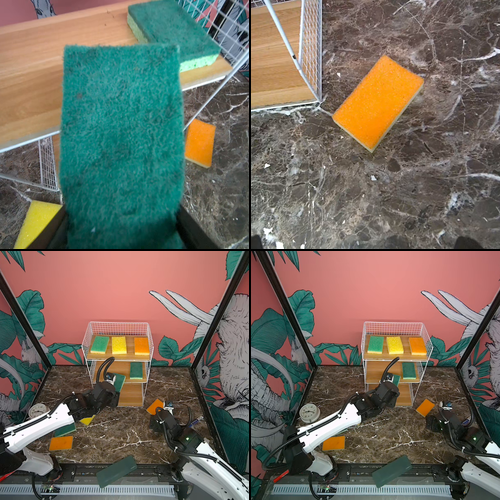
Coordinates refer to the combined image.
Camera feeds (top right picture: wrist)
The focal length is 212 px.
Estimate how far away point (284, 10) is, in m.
0.38
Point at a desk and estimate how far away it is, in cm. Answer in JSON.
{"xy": [482, 30], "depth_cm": 32.3}
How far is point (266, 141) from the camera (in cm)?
30.8
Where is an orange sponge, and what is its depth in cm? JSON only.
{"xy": [378, 103], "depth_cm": 28.4}
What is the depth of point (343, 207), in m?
0.27
